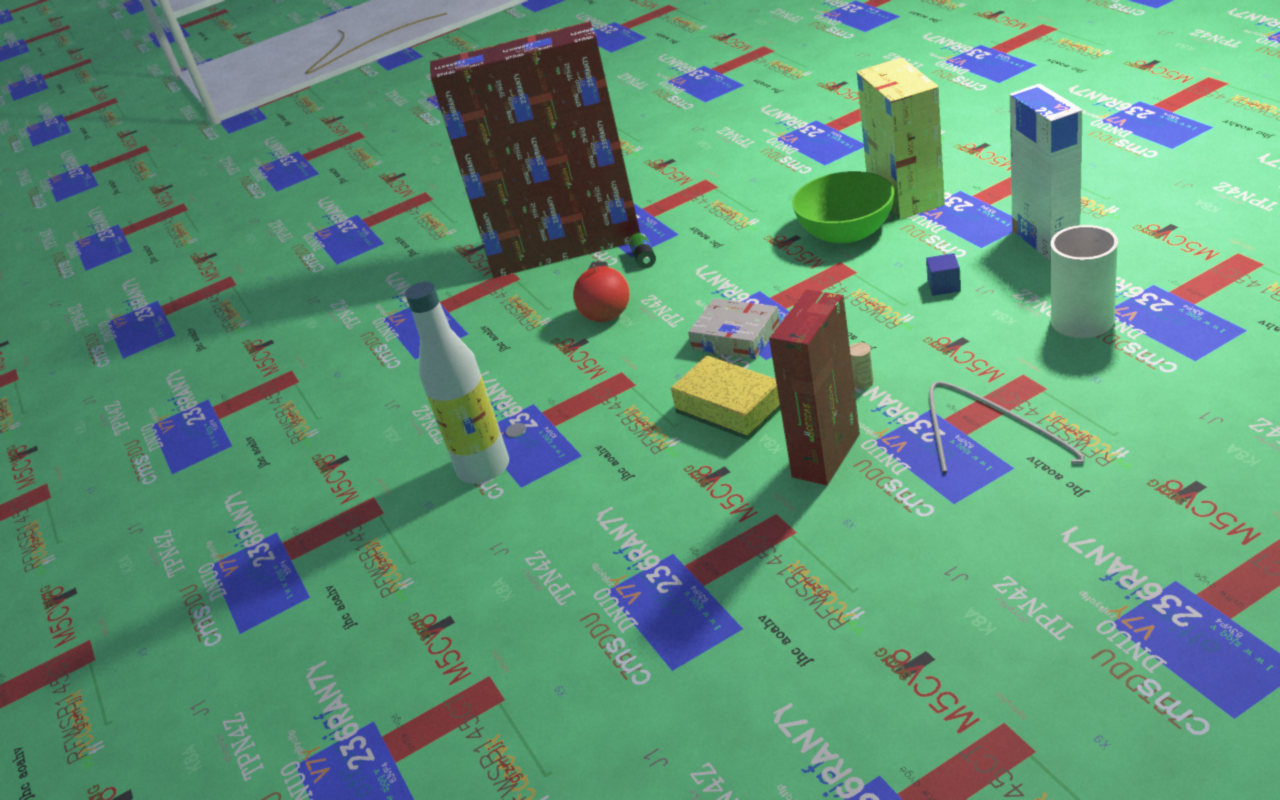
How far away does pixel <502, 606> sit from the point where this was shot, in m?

about 1.20 metres

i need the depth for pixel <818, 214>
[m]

about 1.63 metres

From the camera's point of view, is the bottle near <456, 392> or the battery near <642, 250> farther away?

the battery

